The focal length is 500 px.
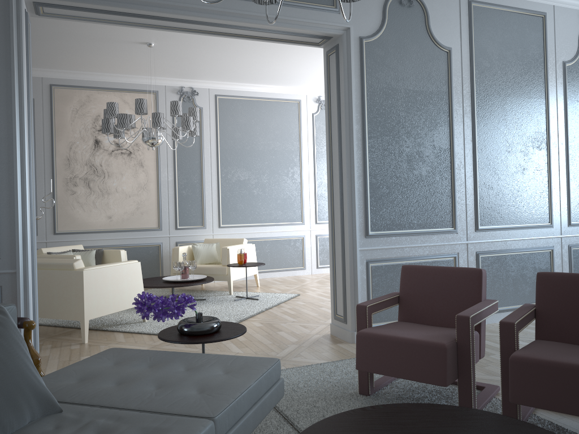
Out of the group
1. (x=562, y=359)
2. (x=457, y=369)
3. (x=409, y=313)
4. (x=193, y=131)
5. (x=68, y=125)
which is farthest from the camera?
(x=68, y=125)

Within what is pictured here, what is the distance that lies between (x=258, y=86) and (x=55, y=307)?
14.1ft

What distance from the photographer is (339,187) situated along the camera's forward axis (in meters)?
3.62

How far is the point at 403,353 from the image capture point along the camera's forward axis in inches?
88.5

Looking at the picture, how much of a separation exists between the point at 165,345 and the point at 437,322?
1.99 meters

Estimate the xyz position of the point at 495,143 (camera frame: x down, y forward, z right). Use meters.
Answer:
(-0.53, 4.06, 1.66)

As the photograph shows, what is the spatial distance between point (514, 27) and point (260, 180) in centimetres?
391

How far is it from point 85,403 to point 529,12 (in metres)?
4.37

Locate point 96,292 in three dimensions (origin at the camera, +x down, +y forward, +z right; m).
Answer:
(0.65, 3.90, -1.50)

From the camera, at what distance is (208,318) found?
7.88 ft

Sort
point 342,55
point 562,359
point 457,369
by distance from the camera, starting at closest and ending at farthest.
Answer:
1. point 562,359
2. point 457,369
3. point 342,55

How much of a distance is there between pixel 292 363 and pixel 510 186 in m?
2.35

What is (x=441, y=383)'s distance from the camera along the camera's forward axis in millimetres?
2135

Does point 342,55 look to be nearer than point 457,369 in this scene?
No

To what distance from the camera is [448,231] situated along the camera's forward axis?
3847mm

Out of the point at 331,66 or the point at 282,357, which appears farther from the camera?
the point at 331,66

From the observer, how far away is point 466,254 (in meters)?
3.93

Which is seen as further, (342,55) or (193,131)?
(193,131)

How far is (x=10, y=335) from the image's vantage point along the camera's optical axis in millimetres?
1439

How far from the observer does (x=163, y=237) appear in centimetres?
660

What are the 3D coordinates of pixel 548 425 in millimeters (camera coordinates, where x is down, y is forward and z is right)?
(916, 2110, 1089)

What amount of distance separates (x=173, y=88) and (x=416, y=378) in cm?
549

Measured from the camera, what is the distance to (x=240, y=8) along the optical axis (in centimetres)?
325
